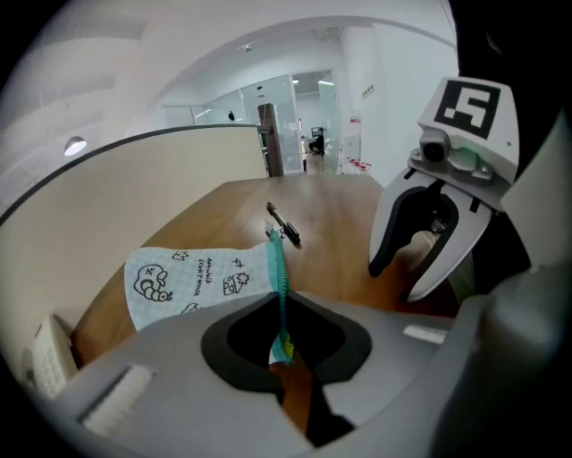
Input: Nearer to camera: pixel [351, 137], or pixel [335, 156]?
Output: pixel [351, 137]
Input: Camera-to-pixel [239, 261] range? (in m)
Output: 0.153 m
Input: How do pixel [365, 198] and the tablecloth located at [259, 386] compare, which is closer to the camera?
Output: no tablecloth in this image
